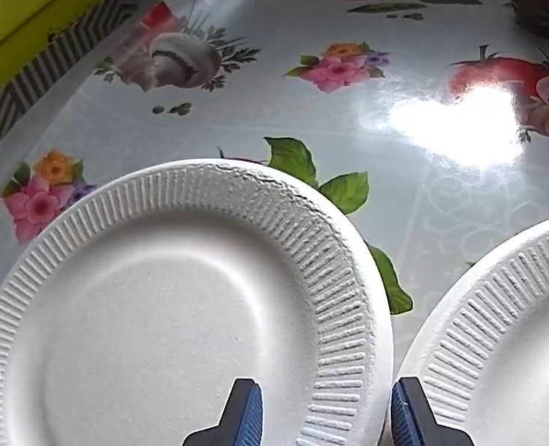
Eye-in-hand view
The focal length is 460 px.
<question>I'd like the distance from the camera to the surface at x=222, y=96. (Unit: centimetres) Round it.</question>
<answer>27 cm</answer>
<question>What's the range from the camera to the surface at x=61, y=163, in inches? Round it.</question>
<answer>10 in</answer>
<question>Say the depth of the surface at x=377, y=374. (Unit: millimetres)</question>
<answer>120 mm</answer>
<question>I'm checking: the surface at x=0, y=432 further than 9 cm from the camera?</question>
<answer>yes</answer>
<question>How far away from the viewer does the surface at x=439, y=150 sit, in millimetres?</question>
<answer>195 mm</answer>
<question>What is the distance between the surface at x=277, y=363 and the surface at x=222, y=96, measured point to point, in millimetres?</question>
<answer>178 mm</answer>
